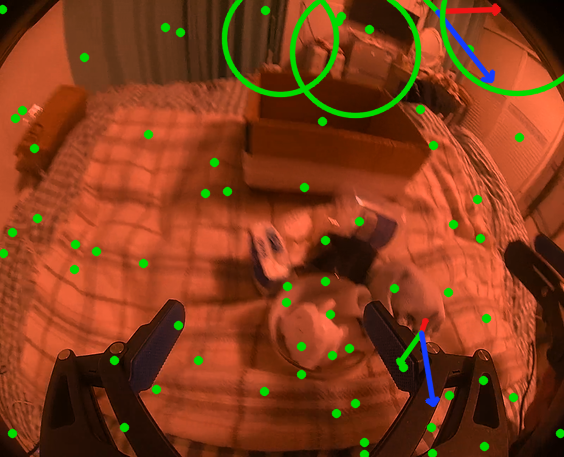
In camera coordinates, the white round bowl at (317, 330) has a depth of 0.135 metres.
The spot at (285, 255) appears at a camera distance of 0.169 metres.
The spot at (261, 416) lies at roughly 0.090 metres from the camera.
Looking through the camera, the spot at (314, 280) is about 0.170 metres away.
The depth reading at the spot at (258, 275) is 0.184 metres.
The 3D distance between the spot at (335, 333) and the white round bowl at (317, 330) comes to 0.015 metres.
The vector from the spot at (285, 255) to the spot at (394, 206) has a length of 0.146 metres.
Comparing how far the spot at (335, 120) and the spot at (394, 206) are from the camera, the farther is the spot at (335, 120).
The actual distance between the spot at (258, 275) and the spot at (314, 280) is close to 0.048 metres.
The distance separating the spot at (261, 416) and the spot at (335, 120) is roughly 0.410 metres.
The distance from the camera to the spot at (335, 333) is 0.137 metres.
